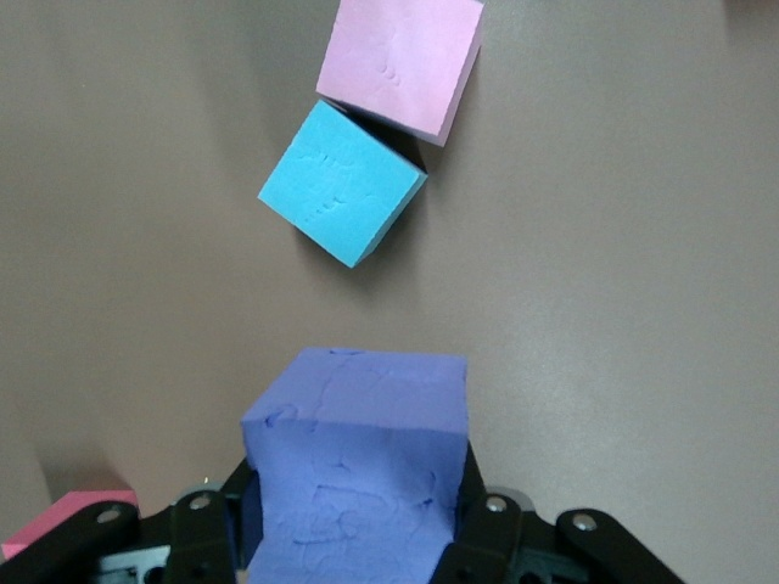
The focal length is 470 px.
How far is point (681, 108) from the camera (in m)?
0.256
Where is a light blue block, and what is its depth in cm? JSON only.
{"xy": [338, 185], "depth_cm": 23.3}
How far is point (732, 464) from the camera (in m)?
0.297
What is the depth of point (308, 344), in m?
0.320
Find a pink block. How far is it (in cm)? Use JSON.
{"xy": [402, 55], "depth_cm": 21.4}
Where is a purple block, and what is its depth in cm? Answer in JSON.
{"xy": [356, 438], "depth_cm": 12.1}
